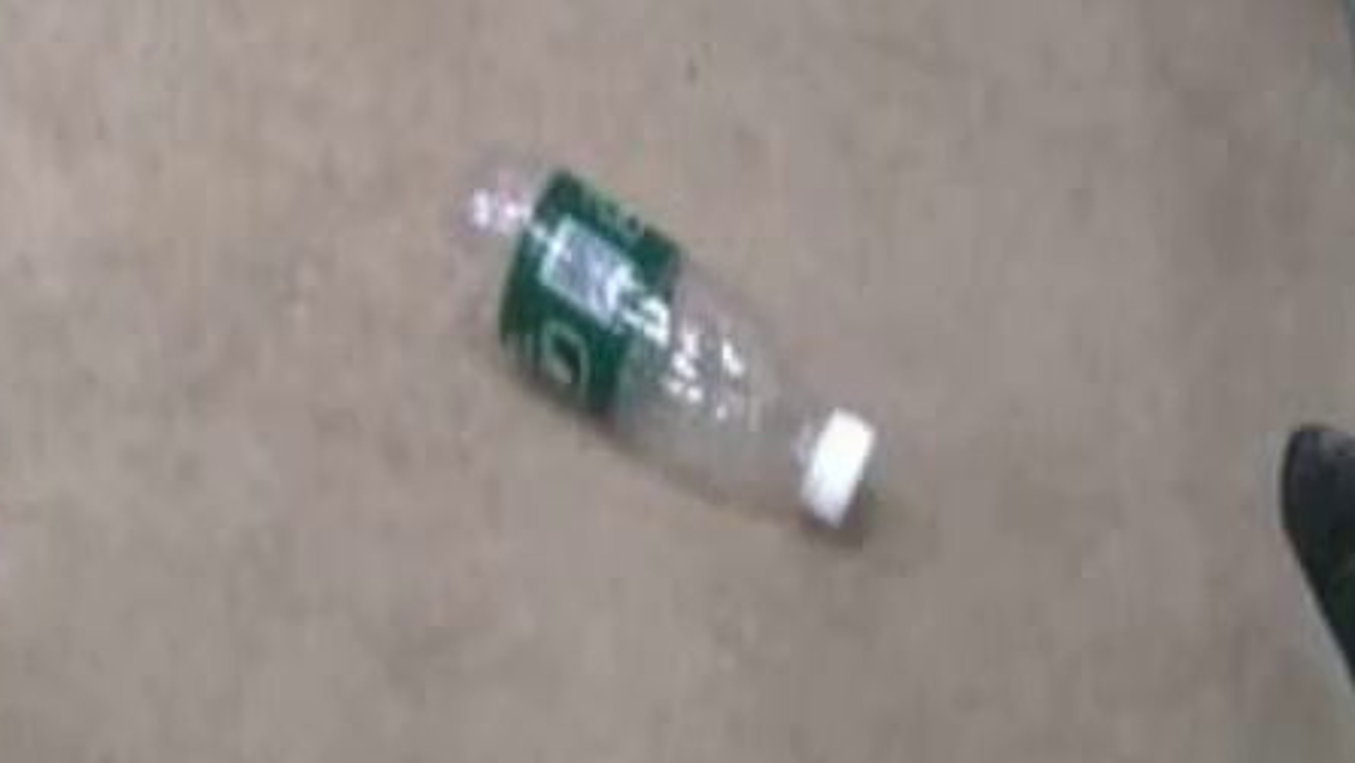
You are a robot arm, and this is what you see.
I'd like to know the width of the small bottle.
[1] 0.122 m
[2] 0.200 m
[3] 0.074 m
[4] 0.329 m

[3]

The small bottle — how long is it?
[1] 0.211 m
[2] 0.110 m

[1]

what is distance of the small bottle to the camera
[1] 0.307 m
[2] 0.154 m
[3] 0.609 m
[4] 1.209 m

[3]

